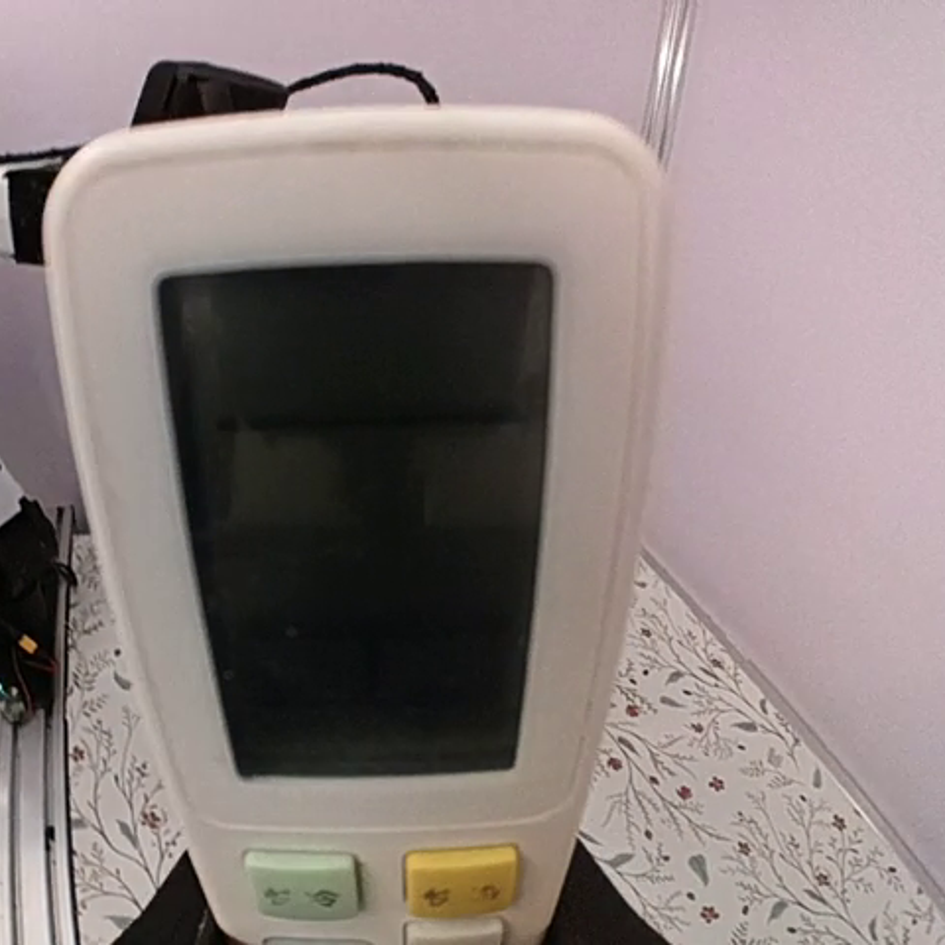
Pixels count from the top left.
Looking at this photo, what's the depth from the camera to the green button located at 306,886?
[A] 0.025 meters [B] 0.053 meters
B
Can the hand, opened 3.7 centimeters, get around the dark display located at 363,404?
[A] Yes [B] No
A
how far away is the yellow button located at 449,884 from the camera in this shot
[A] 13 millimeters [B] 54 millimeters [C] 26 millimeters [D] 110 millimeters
B
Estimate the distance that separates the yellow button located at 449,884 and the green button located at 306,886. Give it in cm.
1.3 centimeters
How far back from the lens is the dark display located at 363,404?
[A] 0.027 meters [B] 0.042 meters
B
